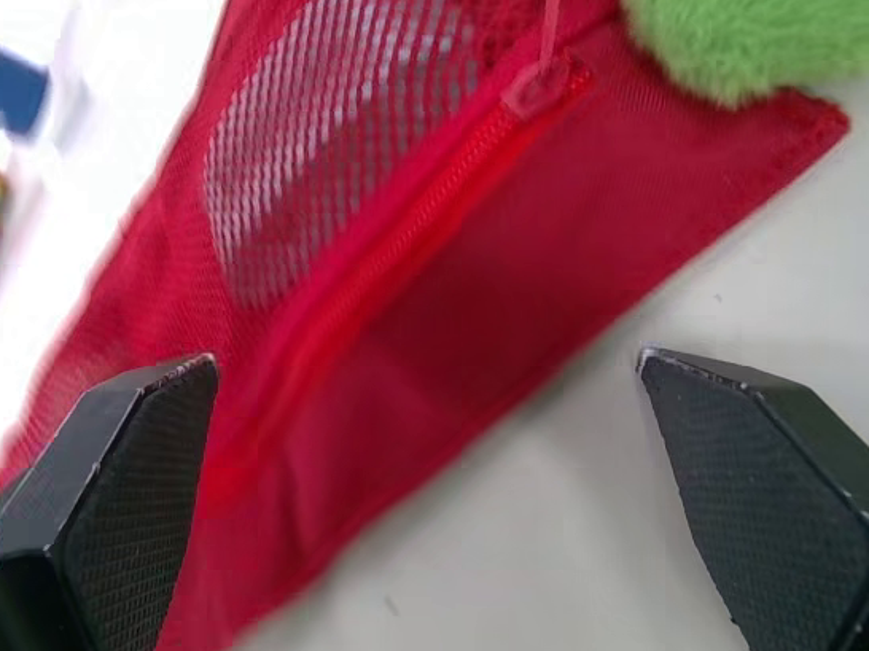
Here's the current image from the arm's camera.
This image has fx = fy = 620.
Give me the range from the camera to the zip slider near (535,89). 9.7 cm
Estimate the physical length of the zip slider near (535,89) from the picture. 1.2 cm
